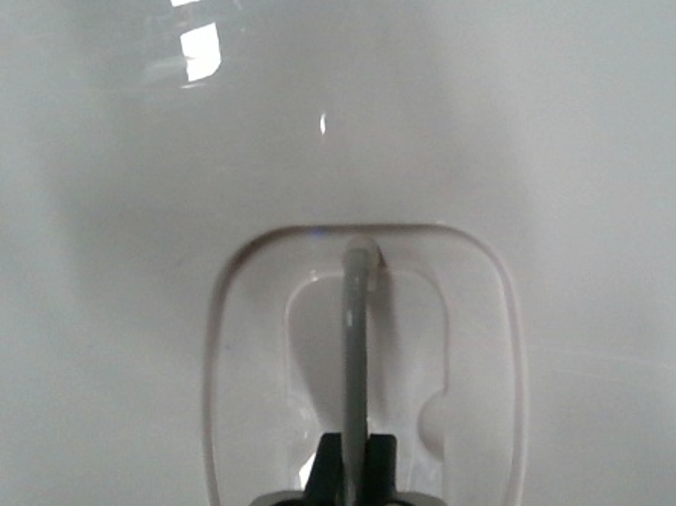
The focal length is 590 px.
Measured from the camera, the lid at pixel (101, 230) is 171 millimetres away.
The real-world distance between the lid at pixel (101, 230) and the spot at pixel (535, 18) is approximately 135 millimetres.
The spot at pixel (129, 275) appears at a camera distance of 172 millimetres.
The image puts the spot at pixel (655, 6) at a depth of 158 millimetres.
